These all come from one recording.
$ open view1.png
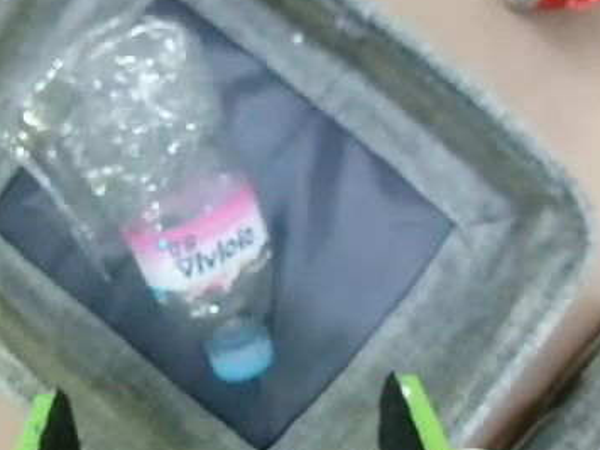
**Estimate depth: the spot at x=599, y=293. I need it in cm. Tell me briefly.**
The spot at x=599, y=293 sits 33.5cm from the camera.

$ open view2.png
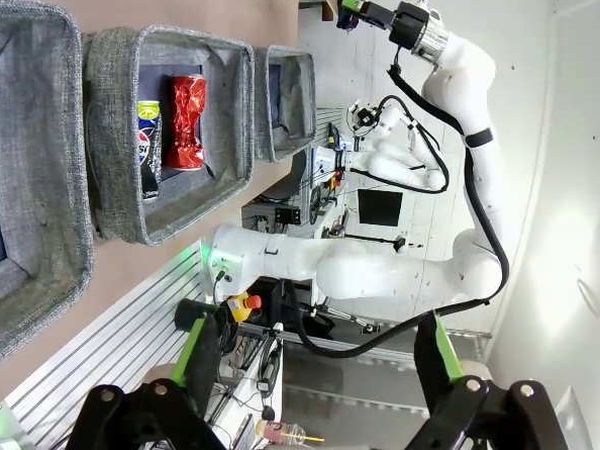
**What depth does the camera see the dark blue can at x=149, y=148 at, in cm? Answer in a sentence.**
From the viewpoint of this photo, the dark blue can at x=149, y=148 is 36.6cm away.

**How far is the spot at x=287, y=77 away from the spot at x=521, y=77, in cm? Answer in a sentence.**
In the real scene, the spot at x=287, y=77 and the spot at x=521, y=77 are separated by 301.7cm, point to point.

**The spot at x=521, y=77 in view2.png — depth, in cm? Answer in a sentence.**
Along the camera's viewing axis, the spot at x=521, y=77 in view2.png is 276.5cm out.

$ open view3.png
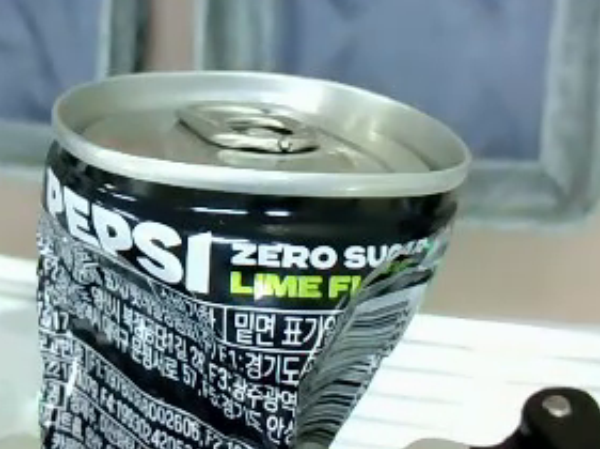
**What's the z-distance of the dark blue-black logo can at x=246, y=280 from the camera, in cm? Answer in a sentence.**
From the lens, the dark blue-black logo can at x=246, y=280 is about 9.3cm away.

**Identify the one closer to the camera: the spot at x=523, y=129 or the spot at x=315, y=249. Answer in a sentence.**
In the depth comparison of the spot at x=523, y=129 and the spot at x=315, y=249, the closer one is the spot at x=315, y=249.

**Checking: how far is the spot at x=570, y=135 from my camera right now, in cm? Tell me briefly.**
Measured from the camera, the spot at x=570, y=135 is 54.8cm away.

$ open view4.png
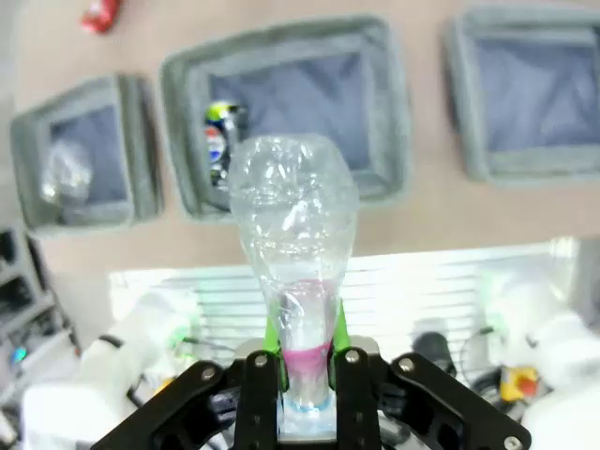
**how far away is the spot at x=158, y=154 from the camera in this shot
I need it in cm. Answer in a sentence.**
As far as I can tell, the spot at x=158, y=154 is 48.6cm from the camera.

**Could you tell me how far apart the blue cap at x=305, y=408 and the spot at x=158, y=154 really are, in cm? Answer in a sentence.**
A string stretched from the blue cap at x=305, y=408 to the spot at x=158, y=154 would measure 46.3cm.

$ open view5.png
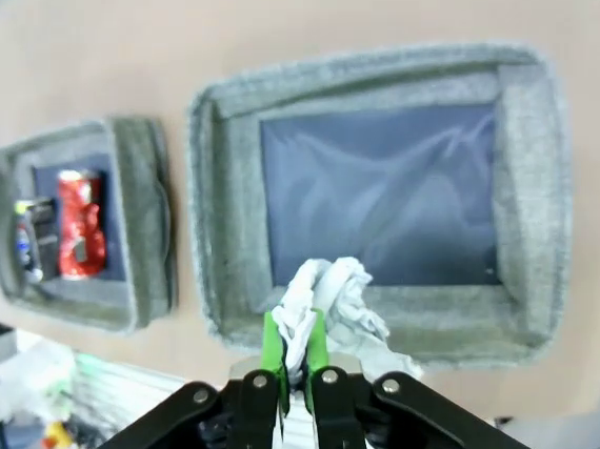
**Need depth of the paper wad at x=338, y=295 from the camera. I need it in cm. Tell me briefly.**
The depth of the paper wad at x=338, y=295 is 14.2cm.

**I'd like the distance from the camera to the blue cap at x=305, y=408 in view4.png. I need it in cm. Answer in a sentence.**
The blue cap at x=305, y=408 in view4.png lies at roughly 12.5cm from the camera.

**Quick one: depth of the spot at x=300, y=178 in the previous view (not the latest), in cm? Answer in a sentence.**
The scene depth at the spot at x=300, y=178 in the previous view (not the latest) is 10.9cm.

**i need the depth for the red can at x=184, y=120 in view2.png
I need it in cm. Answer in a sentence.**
The red can at x=184, y=120 in view2.png is at a depth of 43.9cm.

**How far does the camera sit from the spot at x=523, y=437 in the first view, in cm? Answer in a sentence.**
The distance between the lens and the spot at x=523, y=437 in the first view is 31.5cm.

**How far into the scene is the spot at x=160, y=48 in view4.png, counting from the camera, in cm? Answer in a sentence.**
From where the picture was taken, the spot at x=160, y=48 in view4.png is about 43.7cm away.

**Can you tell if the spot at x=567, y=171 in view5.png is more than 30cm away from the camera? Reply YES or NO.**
NO

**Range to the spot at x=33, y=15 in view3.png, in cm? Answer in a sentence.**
The distance from the camera to the spot at x=33, y=15 in view3.png is 61.1cm.

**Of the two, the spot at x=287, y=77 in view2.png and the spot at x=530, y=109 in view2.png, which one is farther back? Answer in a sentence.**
Comparing the spot at x=287, y=77 in view2.png with the spot at x=530, y=109 in view2.png, the object at greater depth is the spot at x=530, y=109 in view2.png.

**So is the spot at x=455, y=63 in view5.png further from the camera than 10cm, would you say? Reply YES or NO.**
YES

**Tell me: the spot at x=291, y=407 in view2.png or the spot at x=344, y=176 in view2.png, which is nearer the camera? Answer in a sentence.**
Comparing how far the spot at x=291, y=407 in view2.png and the spot at x=344, y=176 in view2.png are from the camera, the nearer is the spot at x=344, y=176 in view2.png.

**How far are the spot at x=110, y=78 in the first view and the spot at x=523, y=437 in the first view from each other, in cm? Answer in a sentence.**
The straight-line distance between the spot at x=110, y=78 in the first view and the spot at x=523, y=437 in the first view is 27.9cm.

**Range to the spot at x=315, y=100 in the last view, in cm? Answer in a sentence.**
As far as I can tell, the spot at x=315, y=100 in the last view is 31.7cm from the camera.

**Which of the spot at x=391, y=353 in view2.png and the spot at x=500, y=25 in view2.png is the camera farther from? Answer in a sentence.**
As for the spot at x=391, y=353 in view2.png and the spot at x=500, y=25 in view2.png, the farther away is the spot at x=391, y=353 in view2.png.

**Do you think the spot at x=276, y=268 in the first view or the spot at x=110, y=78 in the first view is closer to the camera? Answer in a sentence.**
Between the spot at x=276, y=268 in the first view and the spot at x=110, y=78 in the first view, the one closer to the camera is the spot at x=110, y=78 in the first view.

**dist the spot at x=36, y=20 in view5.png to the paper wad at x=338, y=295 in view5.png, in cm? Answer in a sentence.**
The spot at x=36, y=20 in view5.png and the paper wad at x=338, y=295 in view5.png sit about 61.2cm from each other.

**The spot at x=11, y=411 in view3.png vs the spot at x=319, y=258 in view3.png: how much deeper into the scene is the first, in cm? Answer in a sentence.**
Taking the spot at x=319, y=258 in view3.png as the reference, the spot at x=11, y=411 in view3.png is farther away by 63.0cm.

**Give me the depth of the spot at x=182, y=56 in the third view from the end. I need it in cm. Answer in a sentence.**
Relative to the camera, the spot at x=182, y=56 in the third view from the end sits at a depth of 60.3cm.

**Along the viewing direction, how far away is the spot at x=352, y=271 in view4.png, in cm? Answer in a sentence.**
From where the picture was taken, the spot at x=352, y=271 in view4.png is about 65.0cm away.

